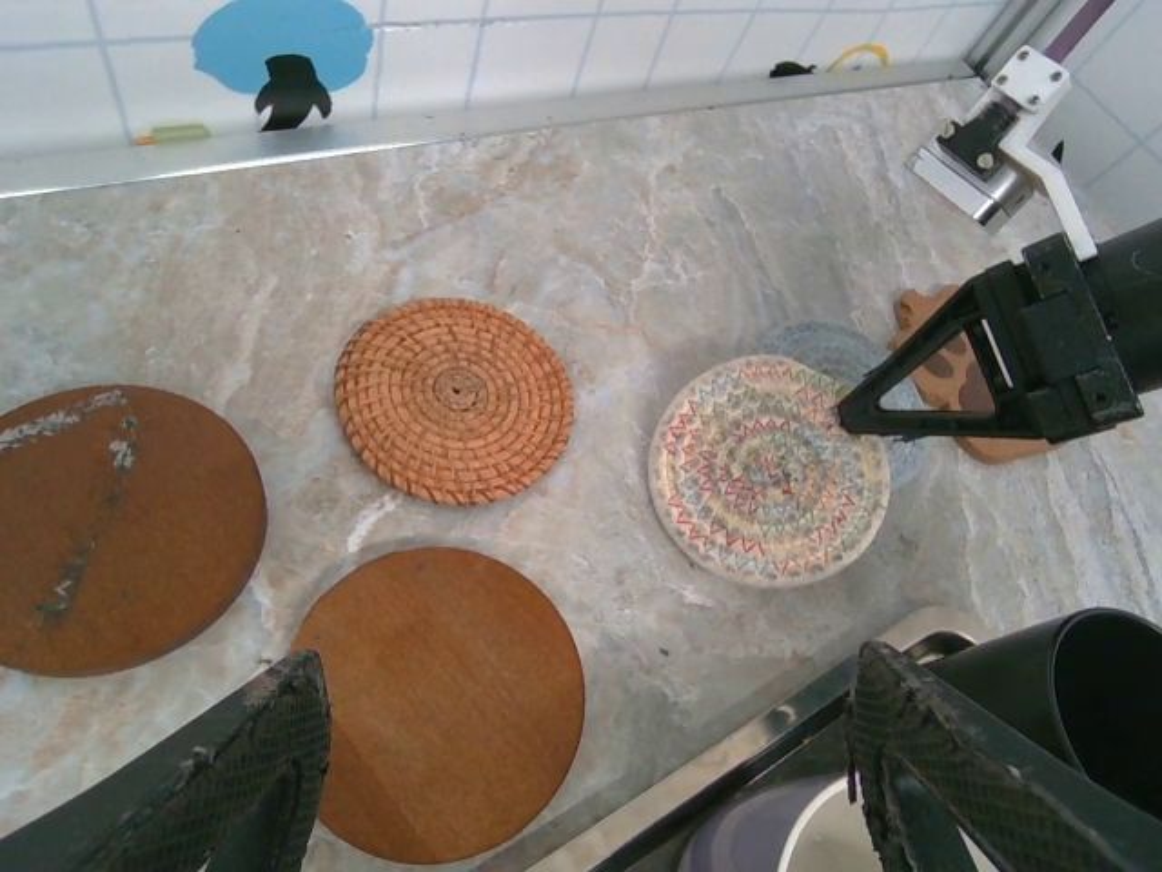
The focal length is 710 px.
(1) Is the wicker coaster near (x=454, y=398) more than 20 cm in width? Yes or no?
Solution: no
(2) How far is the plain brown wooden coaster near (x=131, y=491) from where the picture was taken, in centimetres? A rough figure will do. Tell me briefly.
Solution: Roughly 26 cm from the viewpoint.
